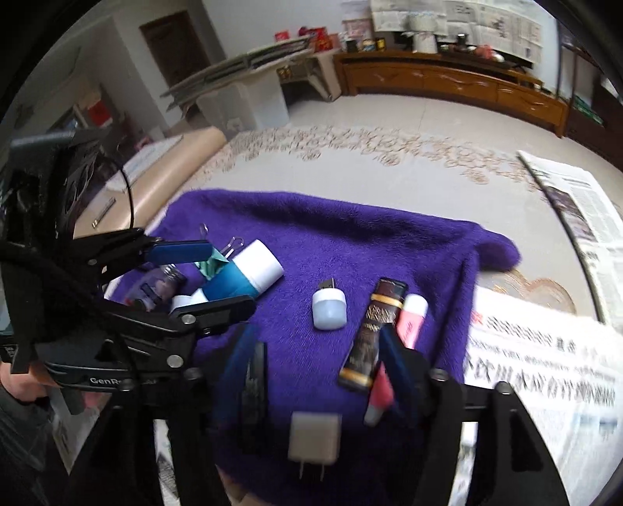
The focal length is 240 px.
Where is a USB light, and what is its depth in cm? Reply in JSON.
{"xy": [329, 310], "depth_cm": 15.3}
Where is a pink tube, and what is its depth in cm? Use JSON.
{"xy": [412, 317], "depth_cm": 14.3}
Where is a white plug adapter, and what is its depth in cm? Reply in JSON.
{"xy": [314, 438], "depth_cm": 10.5}
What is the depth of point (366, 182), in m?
0.254
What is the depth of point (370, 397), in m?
0.127
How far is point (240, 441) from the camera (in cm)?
12.3
